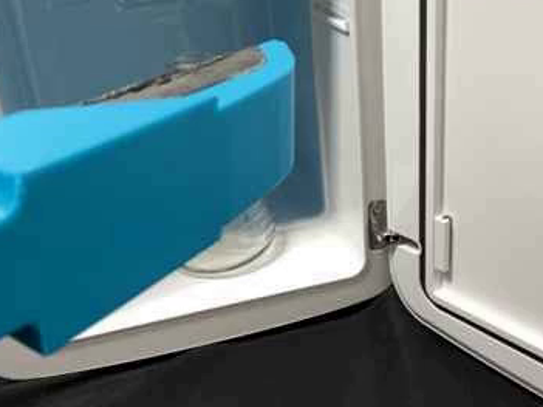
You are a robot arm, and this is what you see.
* **closer to viewer the spot at pixel (x=514, y=171) vs the spot at pixel (x=300, y=378):** the spot at pixel (x=514, y=171)
* **sensor-to-spot at pixel (x=201, y=353) distance:** 16.9 inches
* **distance camera to the spot at pixel (x=437, y=296):** 15.6 inches
* **the spot at pixel (x=109, y=338) z distance from camera:** 16.4 inches
* **camera range to the spot at pixel (x=392, y=304):** 17.4 inches
* **camera range to the spot at pixel (x=401, y=373):** 15.4 inches
